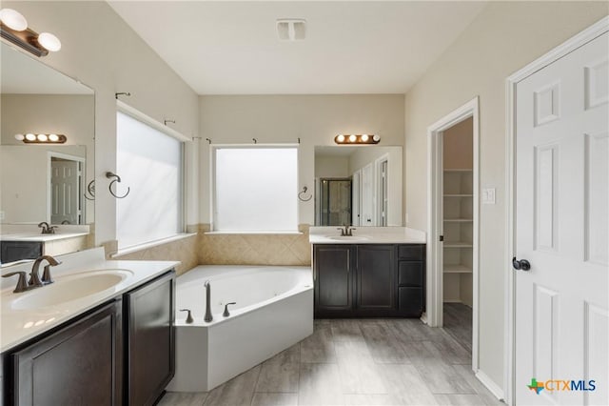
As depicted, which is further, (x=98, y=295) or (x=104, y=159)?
(x=104, y=159)

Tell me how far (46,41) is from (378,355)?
9.85ft

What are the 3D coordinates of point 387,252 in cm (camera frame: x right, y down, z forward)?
(91, 54, 307)

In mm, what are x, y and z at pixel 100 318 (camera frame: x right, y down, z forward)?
(-894, 506, 1231)

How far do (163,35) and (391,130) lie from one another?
2.67 meters

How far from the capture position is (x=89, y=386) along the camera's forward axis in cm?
117

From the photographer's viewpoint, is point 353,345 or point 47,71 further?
point 353,345

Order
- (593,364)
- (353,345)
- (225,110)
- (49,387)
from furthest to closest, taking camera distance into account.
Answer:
(225,110) > (353,345) > (593,364) > (49,387)

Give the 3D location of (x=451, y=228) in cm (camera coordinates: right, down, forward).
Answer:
(186, 32, 355)

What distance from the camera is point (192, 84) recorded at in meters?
3.27

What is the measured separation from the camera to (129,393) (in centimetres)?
141

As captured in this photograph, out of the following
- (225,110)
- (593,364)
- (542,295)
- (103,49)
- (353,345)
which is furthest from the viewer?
(225,110)

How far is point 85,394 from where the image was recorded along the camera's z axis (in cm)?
115

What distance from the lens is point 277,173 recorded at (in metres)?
3.75

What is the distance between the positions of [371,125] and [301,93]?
984mm

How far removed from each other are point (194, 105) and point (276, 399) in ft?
10.6

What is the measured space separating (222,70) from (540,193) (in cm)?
287

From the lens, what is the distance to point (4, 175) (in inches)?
53.1

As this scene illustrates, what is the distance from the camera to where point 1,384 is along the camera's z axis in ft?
2.79

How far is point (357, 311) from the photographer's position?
306 cm

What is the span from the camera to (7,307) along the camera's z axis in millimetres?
1136

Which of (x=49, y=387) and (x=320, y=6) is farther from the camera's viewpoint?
(x=320, y=6)

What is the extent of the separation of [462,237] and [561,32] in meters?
2.62
